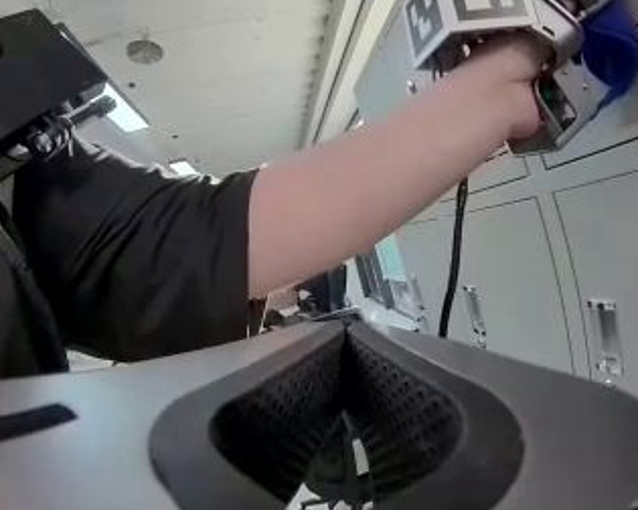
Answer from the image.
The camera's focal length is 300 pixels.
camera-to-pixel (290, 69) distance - 225.7 centimetres
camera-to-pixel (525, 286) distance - 42.9 centimetres
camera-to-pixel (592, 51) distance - 17.5 centimetres
